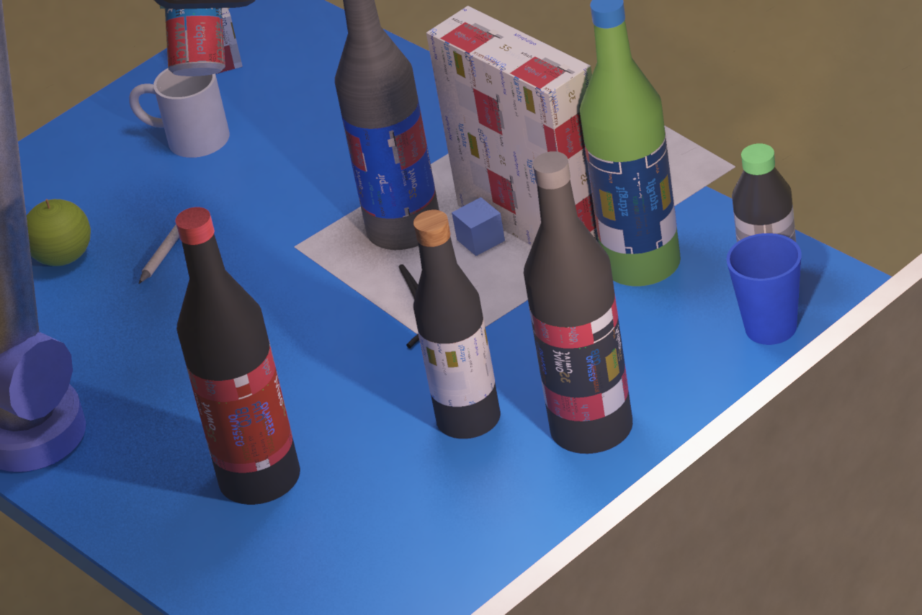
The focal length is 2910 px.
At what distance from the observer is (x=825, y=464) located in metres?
2.441

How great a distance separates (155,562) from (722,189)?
1524 mm

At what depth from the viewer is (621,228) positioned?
273.7 centimetres

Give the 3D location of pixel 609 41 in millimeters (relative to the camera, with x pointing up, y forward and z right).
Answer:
(240, 2626, 134)

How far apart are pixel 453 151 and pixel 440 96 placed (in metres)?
0.065

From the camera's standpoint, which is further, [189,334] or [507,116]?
[507,116]

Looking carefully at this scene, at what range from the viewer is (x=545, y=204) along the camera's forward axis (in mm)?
2461

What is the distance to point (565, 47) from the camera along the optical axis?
4.228m

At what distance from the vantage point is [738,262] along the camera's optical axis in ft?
8.784

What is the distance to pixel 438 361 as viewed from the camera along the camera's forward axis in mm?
2592

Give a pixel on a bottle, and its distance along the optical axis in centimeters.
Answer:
(627, 158), 268.2 centimeters

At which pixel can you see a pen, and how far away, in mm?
(159, 254), 2910 mm

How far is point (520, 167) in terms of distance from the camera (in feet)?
9.138

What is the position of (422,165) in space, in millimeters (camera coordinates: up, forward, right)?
(138, 2830, -38)

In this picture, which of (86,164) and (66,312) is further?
(86,164)

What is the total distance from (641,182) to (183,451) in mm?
493

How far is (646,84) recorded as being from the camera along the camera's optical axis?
266.7cm

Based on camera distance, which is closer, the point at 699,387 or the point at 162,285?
the point at 699,387

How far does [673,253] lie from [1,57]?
0.679 metres
